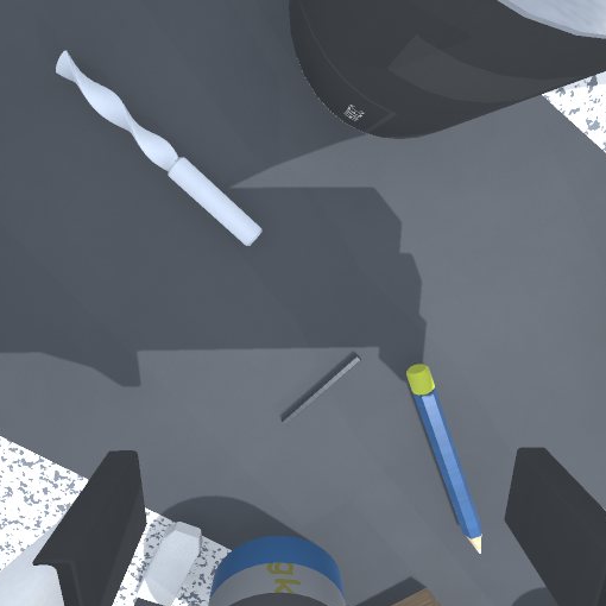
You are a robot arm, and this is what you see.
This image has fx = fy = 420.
the pencil lateral displacement from the gripper axis = Right 5.4 cm
lateral correction for the plug = Left
EE-frame vertical error the drill bit near (x=163, y=155) = Up 9.1 cm
hand lateral shift for the drill bit near (x=163, y=155) = Left 5.3 cm
delta to the spot at pixel (x=203, y=338) (gripper frame) = Left 4.5 cm; up 2.4 cm; forward 5.8 cm
the spot at pixel (x=65, y=437) lateral offset from jaws = Left 10.6 cm
forward distance from the gripper tips along the gripper's axis to the plug = 4.9 cm
